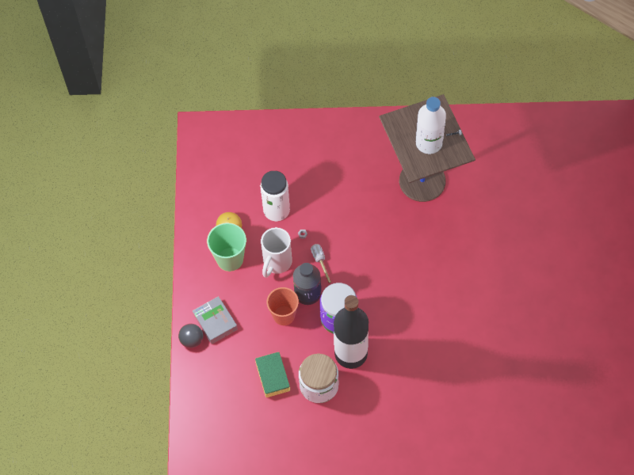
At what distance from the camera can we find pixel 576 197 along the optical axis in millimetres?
3347

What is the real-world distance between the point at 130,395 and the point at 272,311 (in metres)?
0.854

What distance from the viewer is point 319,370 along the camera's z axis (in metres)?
3.065

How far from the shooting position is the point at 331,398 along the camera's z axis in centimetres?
313.1

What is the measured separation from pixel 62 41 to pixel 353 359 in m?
1.509

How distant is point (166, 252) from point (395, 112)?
112.3 centimetres

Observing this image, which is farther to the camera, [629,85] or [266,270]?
[629,85]

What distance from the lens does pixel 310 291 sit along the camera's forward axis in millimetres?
3172

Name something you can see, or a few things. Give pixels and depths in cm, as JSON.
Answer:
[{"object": "bottle", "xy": [307, 283], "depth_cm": 314.8}]

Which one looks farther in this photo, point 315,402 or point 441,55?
point 441,55

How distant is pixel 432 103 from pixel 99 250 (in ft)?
4.697

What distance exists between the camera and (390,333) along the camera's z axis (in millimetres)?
3204

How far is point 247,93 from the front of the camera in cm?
431.5

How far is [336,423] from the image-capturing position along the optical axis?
3.112 metres

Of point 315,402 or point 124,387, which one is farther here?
point 124,387

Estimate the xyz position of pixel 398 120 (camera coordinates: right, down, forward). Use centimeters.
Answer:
(18.7, -26.9, 320.1)

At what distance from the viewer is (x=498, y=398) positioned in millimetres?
3130

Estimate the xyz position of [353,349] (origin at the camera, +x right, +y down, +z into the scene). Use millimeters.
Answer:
(81, 247, 3060)
